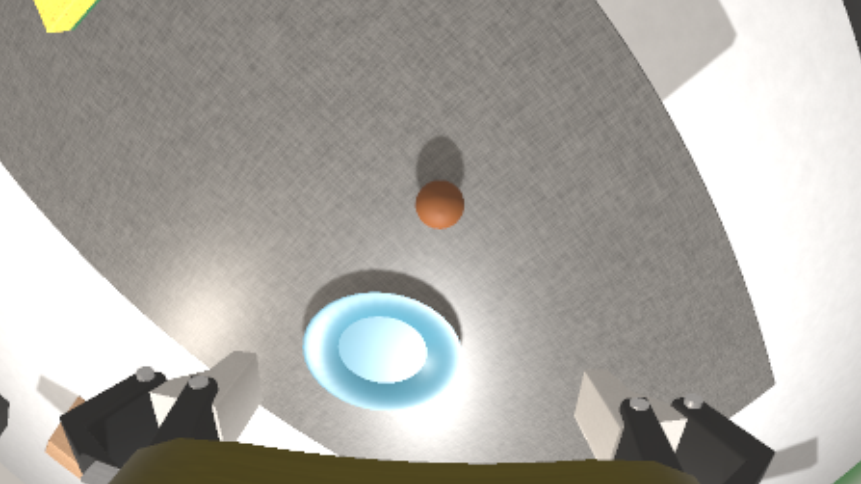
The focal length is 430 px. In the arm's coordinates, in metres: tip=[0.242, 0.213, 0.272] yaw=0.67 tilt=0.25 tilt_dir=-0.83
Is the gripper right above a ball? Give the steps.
Ball: at (440, 203)
Going straight down, the gripper lands at: (425, 139)
Error right in the image ≈ 0.014 m
Error up in the image ≈ -0.040 m
Image right, in the arm's axes = (cos(yaw), sin(yaw)) = (cos(0.67), sin(0.67)) = (0.784, 0.621)
Image up, in the arm's axes = (-sin(yaw), cos(yaw)) = (-0.621, 0.784)
Move = error right * image right + error up * image up = 0.014 * (0.784, 0.621) + (-0.040) * (-0.621, 0.784) = (0.036, -0.023) m
New position = tip + move = (0.242, 0.213) + (0.036, -0.023) = (0.278, 0.190) m
Distance to move = sqrt(0.036^2 + (-0.023)^2) = 0.043 m
Lined up (within 0.02 m)? 0.043 >= 0.02, so no
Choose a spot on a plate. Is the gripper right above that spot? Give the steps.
Plate: at (382, 351)
Going straight down, the gripper lands at: (425, 139)
Error right in the image ≈ -0.035 m
Error up in the image ≈ -0.222 m
Image right, in the arm's axes = (cos(yaw), sin(yaw)) = (cos(0.67), sin(0.67)) = (0.784, 0.621)
Image up, in the arm's axes = (-sin(yaw), cos(yaw)) = (-0.621, 0.784)
Move = error right * image right + error up * image up = -0.035 * (0.784, 0.621) + (-0.222) * (-0.621, 0.784) = (0.110, -0.196) m
New position = tip + move = (0.242, 0.213) + (0.110, -0.196) = (0.352, 0.017) m
Distance to move = sqrt(0.110^2 + (-0.196)^2) = 0.225 m
Lined up (within 0.02 m)? 0.225 >= 0.02, so no
